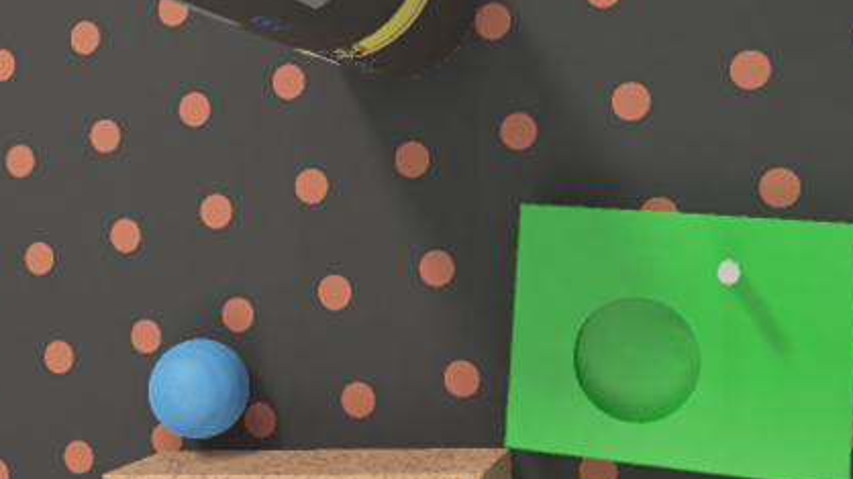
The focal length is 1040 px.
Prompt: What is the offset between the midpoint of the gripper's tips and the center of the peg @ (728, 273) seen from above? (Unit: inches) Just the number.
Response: 1.2

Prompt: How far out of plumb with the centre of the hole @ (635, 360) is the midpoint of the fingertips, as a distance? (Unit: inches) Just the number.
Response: 0.3

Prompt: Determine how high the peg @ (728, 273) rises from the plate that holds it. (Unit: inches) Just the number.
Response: 0.9

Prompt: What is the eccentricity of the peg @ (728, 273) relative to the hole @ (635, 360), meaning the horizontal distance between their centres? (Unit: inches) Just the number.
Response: 1.3

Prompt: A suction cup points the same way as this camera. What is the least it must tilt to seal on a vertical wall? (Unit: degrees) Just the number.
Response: 73

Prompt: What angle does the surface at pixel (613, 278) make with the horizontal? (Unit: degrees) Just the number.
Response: 0

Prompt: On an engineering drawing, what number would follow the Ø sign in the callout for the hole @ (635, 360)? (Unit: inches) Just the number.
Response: 1.3

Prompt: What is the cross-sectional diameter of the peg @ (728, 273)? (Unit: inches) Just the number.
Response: 0.2

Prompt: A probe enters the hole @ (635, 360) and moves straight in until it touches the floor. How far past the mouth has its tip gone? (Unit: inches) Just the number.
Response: 0.3

